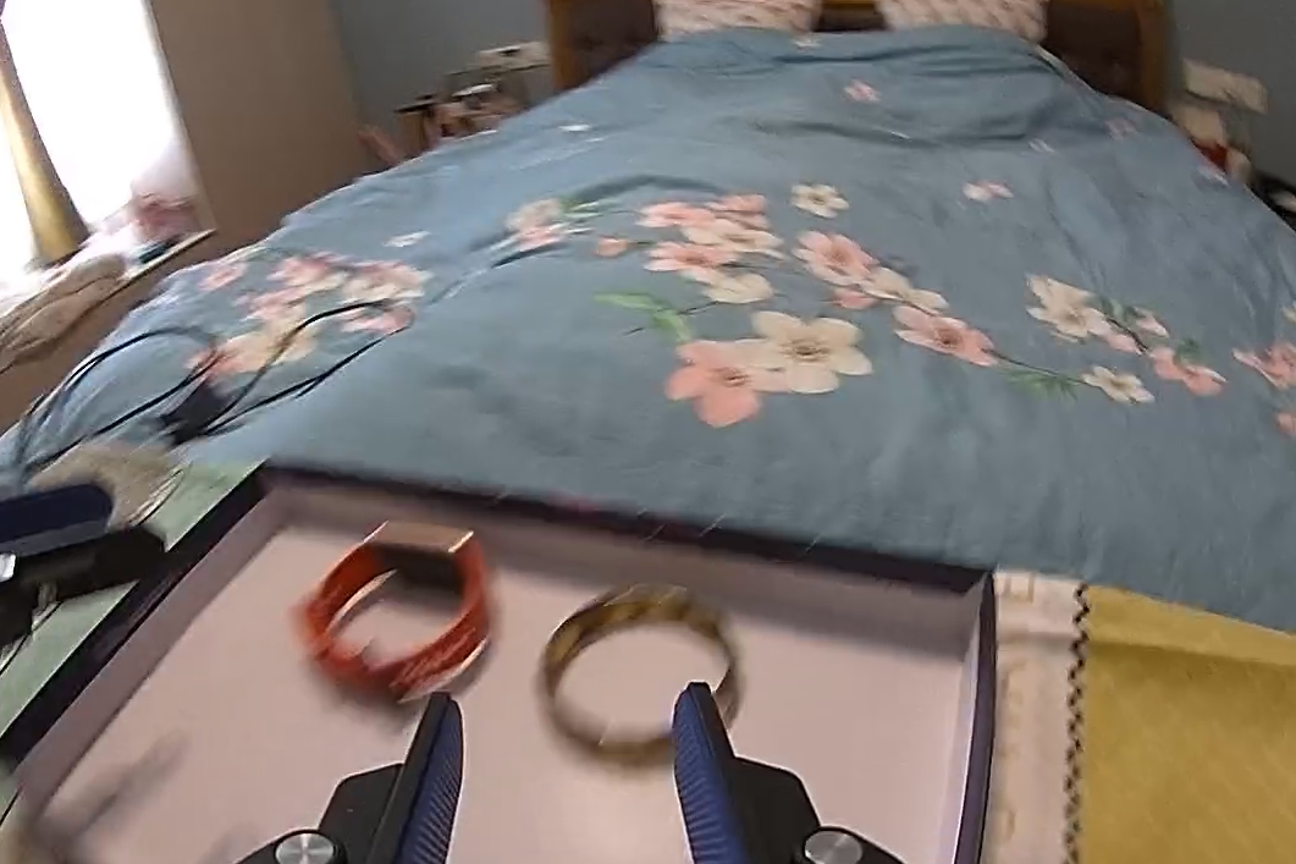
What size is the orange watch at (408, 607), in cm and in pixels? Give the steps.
Real size ~ 6.8 cm
Edges: (328, 674), (480, 549)
Size in pixels = sqrt((480 - 328)**2 + (674 - 549)**2) = 197 px
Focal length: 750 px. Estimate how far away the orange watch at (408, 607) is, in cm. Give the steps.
Distance = focal length * real size / size in pixels = 750 * 6.8 / 197 = 25.9 cm
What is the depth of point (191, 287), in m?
0.98
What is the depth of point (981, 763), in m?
0.16
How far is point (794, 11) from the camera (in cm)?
152.7
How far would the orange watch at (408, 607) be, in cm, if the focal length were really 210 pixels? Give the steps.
Distance = focal length * real size / size in pixels = 210 * 6.8 / 197 = 7.2 cm
